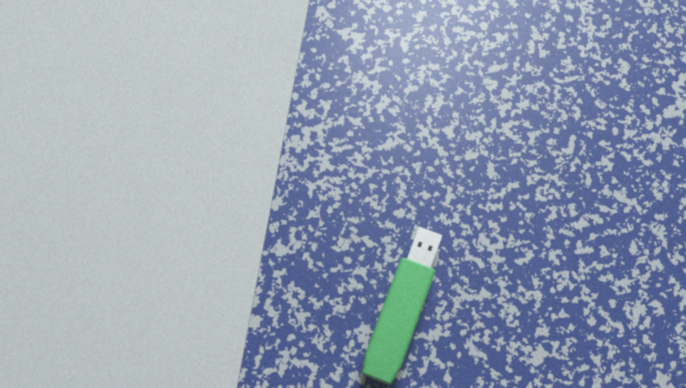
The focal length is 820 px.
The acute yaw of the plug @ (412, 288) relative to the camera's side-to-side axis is 69 deg.
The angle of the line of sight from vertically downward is 17 deg.
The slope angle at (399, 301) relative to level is 0 deg.
